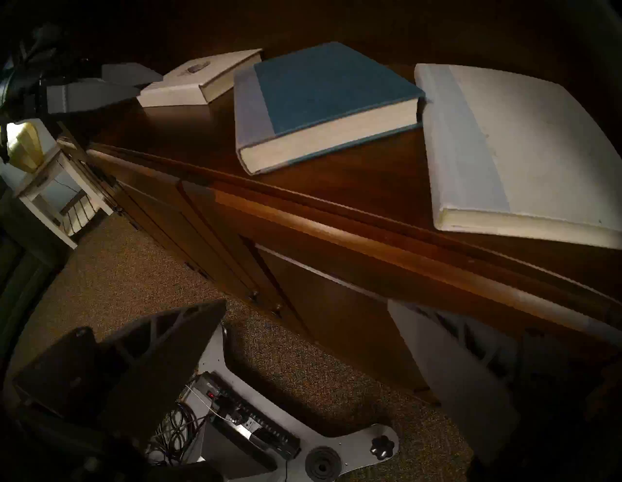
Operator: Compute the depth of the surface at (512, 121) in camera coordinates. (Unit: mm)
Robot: 152 mm.
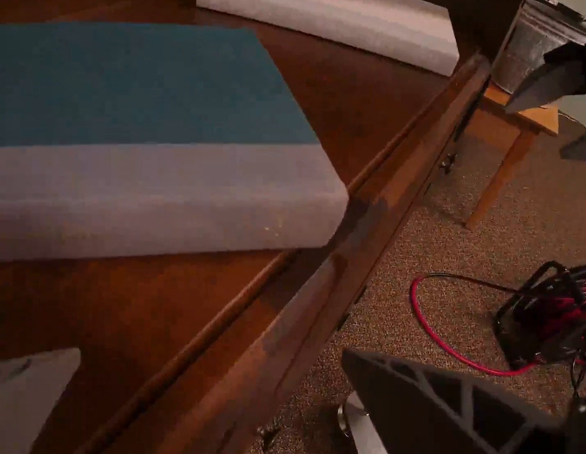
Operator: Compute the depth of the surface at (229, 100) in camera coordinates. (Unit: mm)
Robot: 183 mm.
